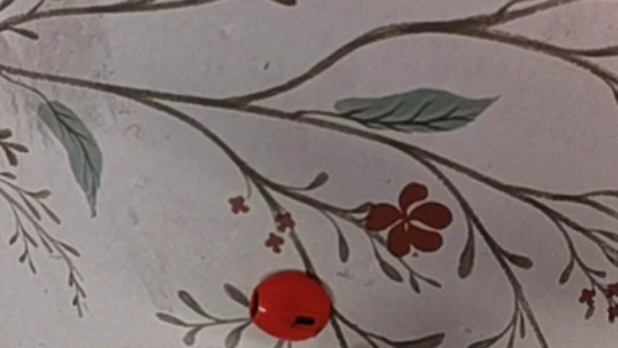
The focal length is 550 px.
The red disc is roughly 1.7 cm across.
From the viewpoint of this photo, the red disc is 11.0 cm away.
